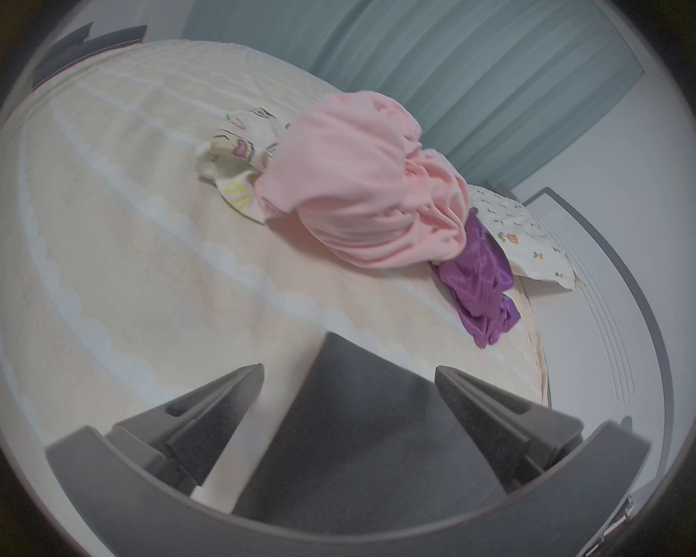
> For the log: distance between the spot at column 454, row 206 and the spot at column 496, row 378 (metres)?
About 0.262 metres.
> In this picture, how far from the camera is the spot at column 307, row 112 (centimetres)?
It's roughly 9.2 centimetres from the lens.
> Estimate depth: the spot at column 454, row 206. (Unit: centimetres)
It's 13.7 centimetres away.
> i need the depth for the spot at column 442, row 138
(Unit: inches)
39.2 inches or so.
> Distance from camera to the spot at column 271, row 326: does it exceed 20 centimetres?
no
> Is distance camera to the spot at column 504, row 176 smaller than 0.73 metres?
no
